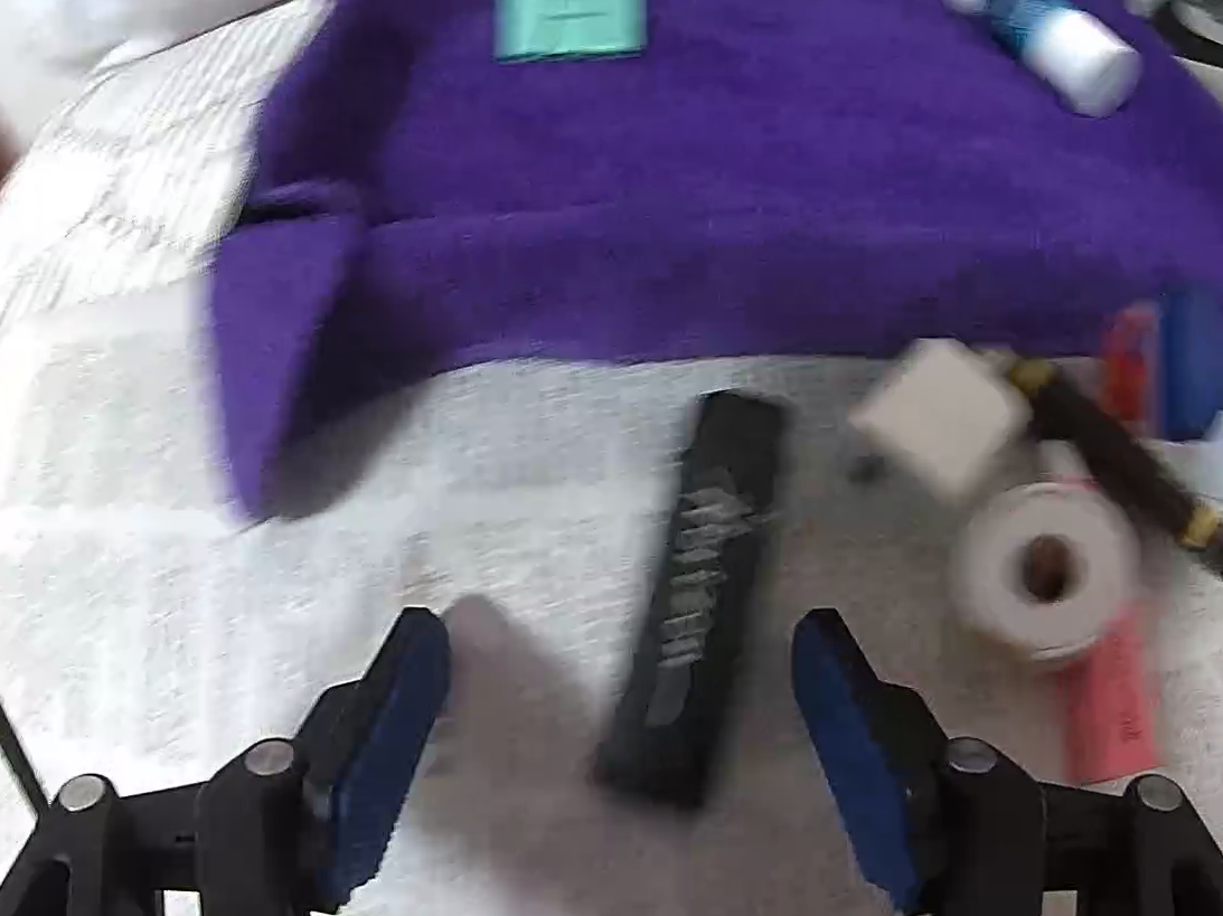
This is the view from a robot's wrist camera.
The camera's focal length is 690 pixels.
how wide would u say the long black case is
0.019 m
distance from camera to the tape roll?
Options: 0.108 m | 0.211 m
0.108 m
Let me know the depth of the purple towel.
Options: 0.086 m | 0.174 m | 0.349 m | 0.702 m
0.174 m
